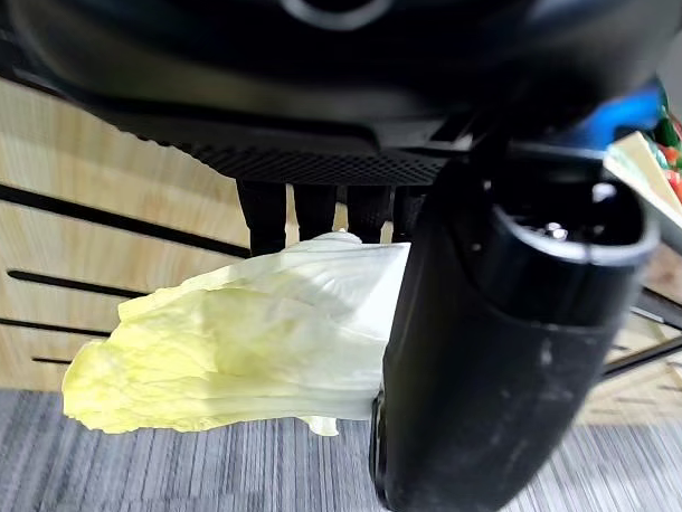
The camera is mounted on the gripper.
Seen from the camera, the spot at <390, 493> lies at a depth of 7 cm.
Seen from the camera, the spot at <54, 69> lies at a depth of 5 cm.
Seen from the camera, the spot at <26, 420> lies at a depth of 49 cm.
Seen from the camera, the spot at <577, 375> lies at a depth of 5 cm.
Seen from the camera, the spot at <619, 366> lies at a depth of 65 cm.
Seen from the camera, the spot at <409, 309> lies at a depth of 6 cm.
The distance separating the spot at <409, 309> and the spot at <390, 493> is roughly 4 cm.
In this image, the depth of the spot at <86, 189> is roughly 20 cm.
